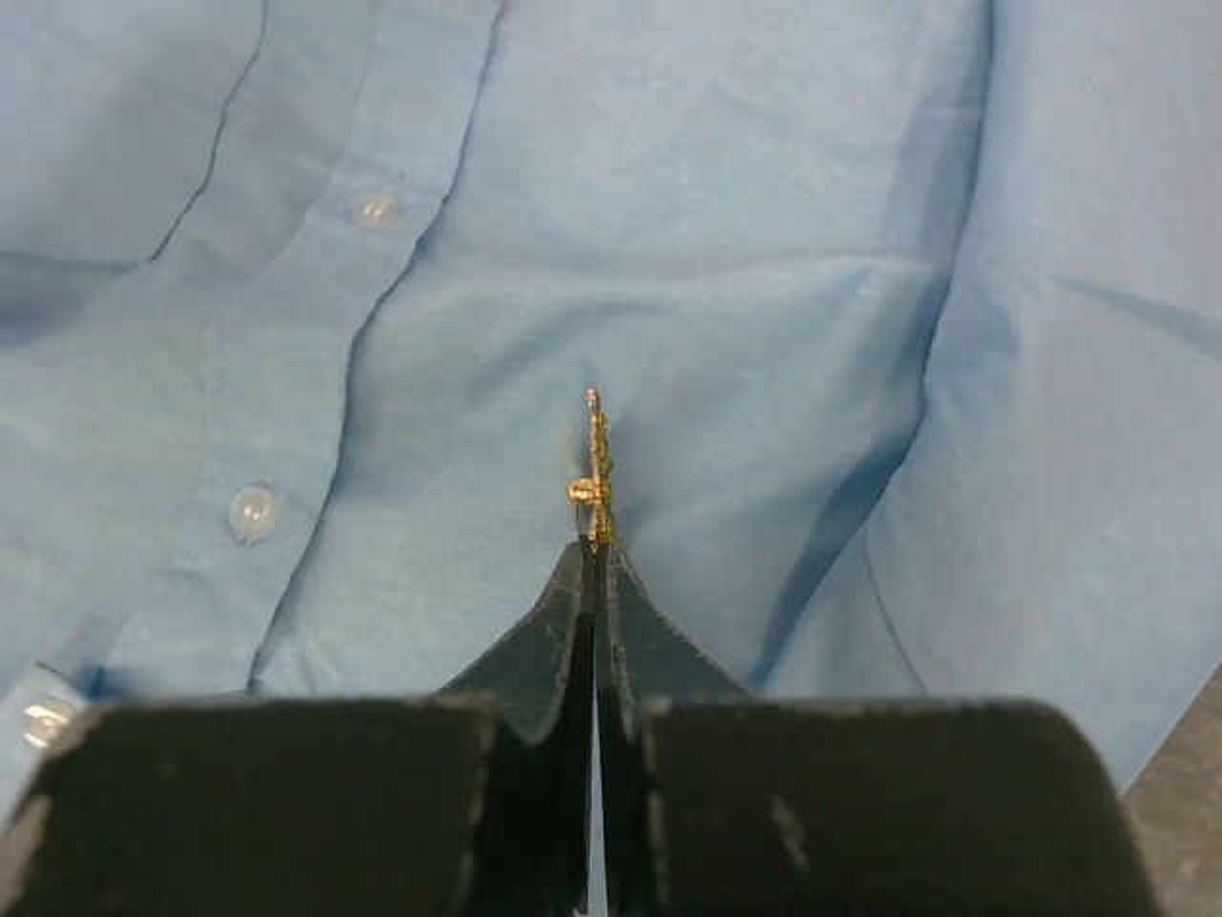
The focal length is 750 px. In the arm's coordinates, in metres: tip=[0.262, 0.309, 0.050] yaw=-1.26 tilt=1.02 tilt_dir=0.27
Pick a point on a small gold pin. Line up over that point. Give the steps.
Small gold pin: at (596, 469)
Where the gripper would land: (591, 566)
Gap right in the picture ≈ 0.001 m
Gap up in the picture ≈ 0.022 m
Picture right, in the arm's axes = (cos(yaw), sin(yaw)) = (cos(-1.26), sin(-1.26)) = (0.306, -0.952)
Picture up, in the arm's axes = (-sin(yaw), cos(yaw)) = (0.952, 0.306)
Move = gap right × picture right + gap up × picture up = 0.001 × (0.306, -0.952) + 0.022 × (0.952, 0.306) = (0.021, 0.006) m
Goal = tip + move = (0.262, 0.309) + (0.021, 0.006) = (0.283, 0.315) m
Distance to move = √(0.021² + 0.006²) = 0.022 m
Lined up before the move (within 0.02 m)? 0.022 ≥ 0.02, so no
